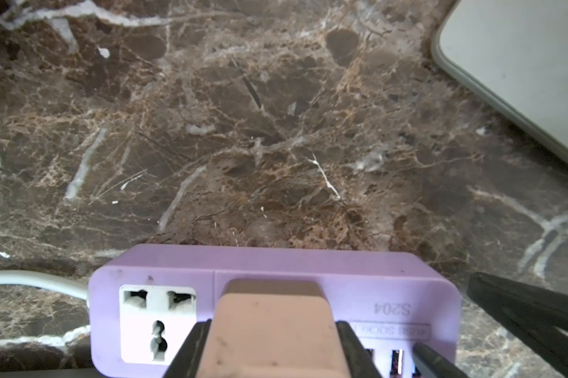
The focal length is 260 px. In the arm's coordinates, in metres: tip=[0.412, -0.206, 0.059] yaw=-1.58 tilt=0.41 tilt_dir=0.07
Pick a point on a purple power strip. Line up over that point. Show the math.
Purple power strip: pixel (396, 301)
Spot straight below the gripper: (268, 336)
Error right in the image ≈ 0.052 m
Error up in the image ≈ 0.006 m
Image right, in the arm's axes = (cos(yaw), sin(yaw)) = (cos(-1.58), sin(-1.58)) = (-0.009, -1.000)
Image up, in the arm's axes = (-sin(yaw), cos(yaw)) = (1.000, -0.009)
Move = error right × image right + error up × image up = 0.052 × (-0.009, -1.000) + 0.006 × (1.000, -0.009) = (0.006, -0.052) m
Target = tip + move = (0.412, -0.206) + (0.006, -0.052) = (0.418, -0.258) m
Distance to move = √(0.006² + (-0.052)²) = 0.052 m
Already lined up (within 0.02 m)? 0.052 ≥ 0.02, so no
